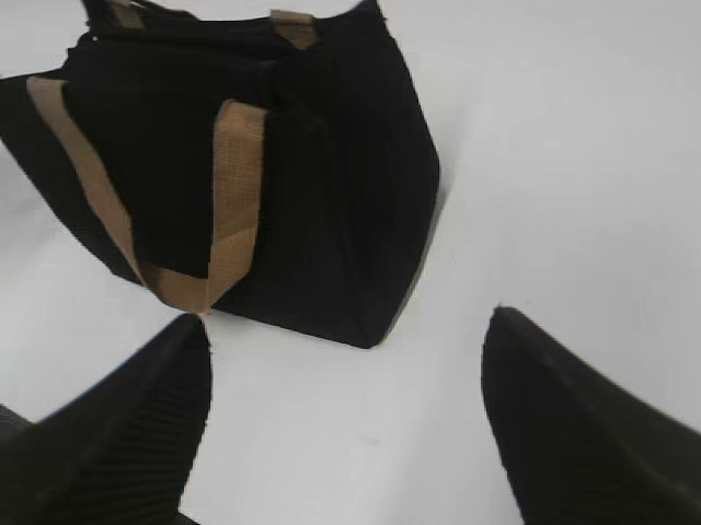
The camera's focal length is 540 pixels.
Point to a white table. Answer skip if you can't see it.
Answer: (570, 164)
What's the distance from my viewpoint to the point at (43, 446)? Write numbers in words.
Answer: seven centimetres
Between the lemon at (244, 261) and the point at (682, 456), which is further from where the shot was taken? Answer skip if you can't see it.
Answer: skip
